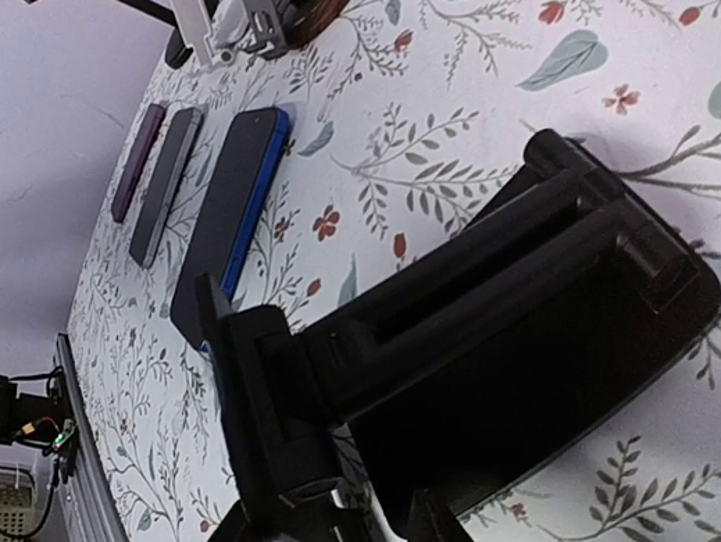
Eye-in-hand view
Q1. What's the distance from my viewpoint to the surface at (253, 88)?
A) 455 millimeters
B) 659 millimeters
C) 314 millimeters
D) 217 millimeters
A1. C

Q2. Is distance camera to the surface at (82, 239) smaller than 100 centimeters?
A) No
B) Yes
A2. B

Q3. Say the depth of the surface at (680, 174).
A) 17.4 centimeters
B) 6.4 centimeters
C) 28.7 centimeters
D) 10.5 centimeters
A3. D

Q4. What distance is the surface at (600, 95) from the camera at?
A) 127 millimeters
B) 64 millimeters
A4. A

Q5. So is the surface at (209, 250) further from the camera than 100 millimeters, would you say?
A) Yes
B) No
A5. A

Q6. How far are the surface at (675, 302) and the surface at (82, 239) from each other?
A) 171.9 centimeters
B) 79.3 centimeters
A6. B

